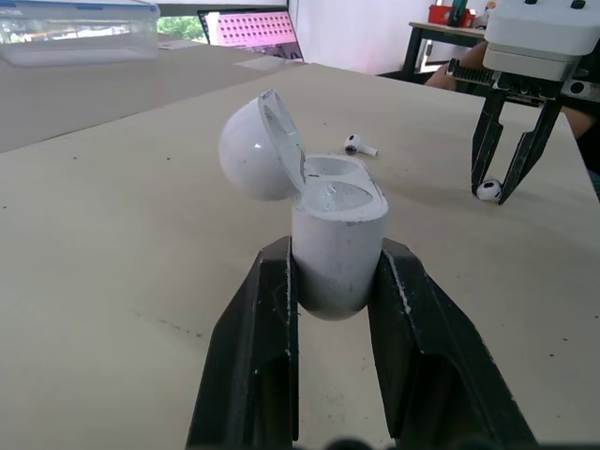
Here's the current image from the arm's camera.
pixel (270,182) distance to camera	7 centimetres
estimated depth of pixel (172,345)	13 centimetres
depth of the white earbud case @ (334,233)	7 centimetres
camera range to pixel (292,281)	7 centimetres
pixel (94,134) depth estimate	29 centimetres
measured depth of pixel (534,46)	17 centimetres
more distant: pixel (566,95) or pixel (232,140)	Pixel (566,95)
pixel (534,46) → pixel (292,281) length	18 centimetres
